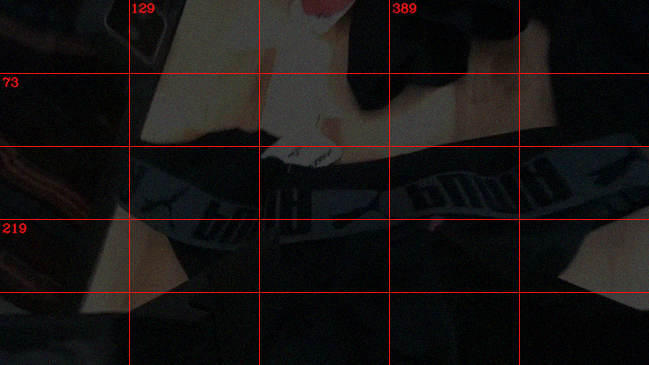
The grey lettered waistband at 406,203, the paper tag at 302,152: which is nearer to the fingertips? The grey lettered waistband
